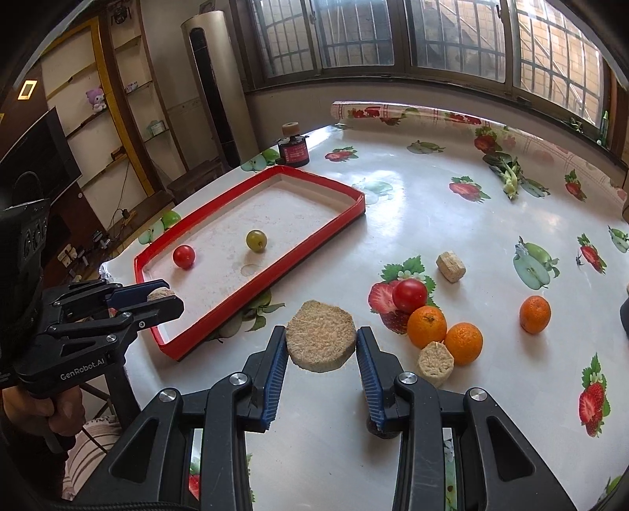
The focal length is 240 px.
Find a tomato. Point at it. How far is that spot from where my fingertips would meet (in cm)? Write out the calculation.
Where the fingertips would meet: at (322, 337), depth ≈ 12.9 cm
Tomato: at (409, 293), depth ≈ 19.7 cm
Forward = object depth - fingertip depth = 19.7 - 12.9 = 6.8 cm
Right of the fingertips ≈ 7.5 cm
Down from the fingertips ≈ -1.7 cm
Total distance = √(forward² + right² + down²) = √(6.8² + 7.5² + (-1.7)²) = 10.3 cm
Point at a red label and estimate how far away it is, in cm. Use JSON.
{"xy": [295, 153], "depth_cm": 43.7}
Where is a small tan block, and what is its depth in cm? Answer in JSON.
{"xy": [448, 263], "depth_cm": 21.6}
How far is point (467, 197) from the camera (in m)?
0.318
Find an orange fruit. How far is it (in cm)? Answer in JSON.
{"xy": [427, 325], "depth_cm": 17.2}
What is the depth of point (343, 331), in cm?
11.0
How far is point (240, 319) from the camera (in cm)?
23.3
